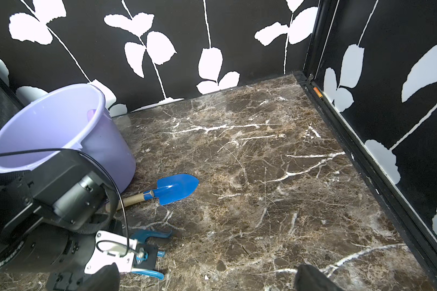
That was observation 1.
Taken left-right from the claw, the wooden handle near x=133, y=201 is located 0.16 m left.
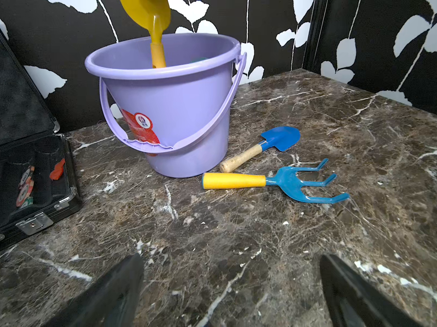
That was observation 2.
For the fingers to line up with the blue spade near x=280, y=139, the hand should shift 0.10 m right.
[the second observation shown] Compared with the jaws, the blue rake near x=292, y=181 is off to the right.
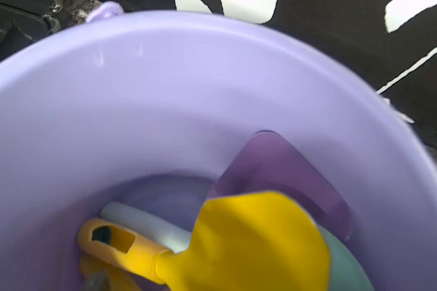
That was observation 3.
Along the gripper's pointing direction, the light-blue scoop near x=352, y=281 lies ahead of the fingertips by 0.02 m.
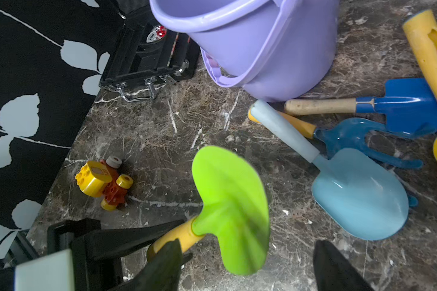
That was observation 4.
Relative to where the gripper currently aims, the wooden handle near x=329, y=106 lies 0.11 m right and 0.00 m up.
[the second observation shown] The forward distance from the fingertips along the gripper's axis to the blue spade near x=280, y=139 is 0.29 m.
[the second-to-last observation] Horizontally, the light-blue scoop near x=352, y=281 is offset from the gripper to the right.
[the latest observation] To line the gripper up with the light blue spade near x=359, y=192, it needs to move 0.13 m right.
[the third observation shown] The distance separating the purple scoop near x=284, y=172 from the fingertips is 0.09 m.
